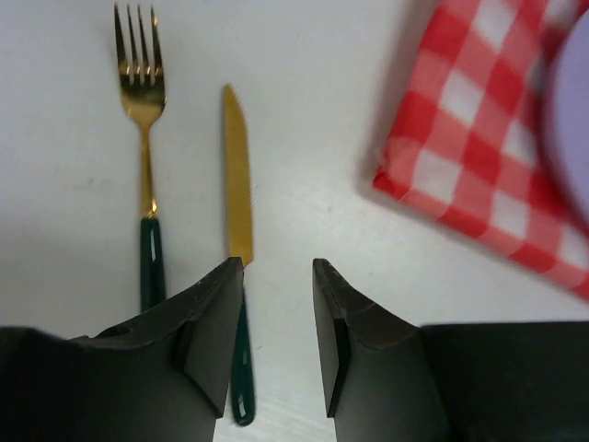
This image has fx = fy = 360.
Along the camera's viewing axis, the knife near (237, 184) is 210 millimetres out.
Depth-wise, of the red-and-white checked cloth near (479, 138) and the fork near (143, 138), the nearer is the fork.
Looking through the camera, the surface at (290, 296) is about 220 millimetres away.
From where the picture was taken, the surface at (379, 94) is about 237 millimetres away.
